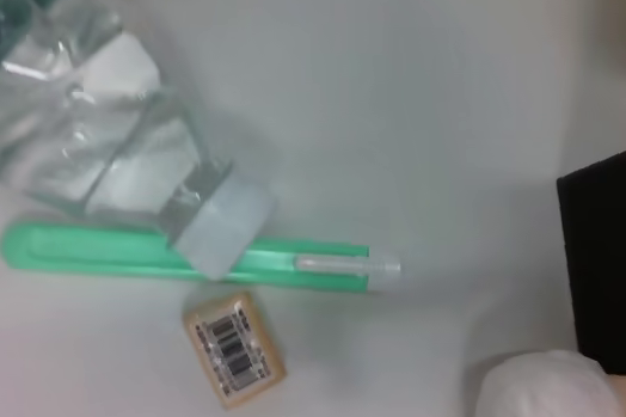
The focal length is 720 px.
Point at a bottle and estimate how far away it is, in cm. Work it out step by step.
Location: (51, 97)
Edges: (7, 184), (125, 25)
Apparent size = √((125 - 7)² + (184 - 25)²) = 198 px
Real size ≈ 5.6 cm
Depth = focal length × real size / apparent size = 720 × 5.6 / 198 = 20.4 cm
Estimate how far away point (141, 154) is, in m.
0.206
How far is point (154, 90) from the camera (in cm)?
21.2
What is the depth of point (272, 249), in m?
0.242
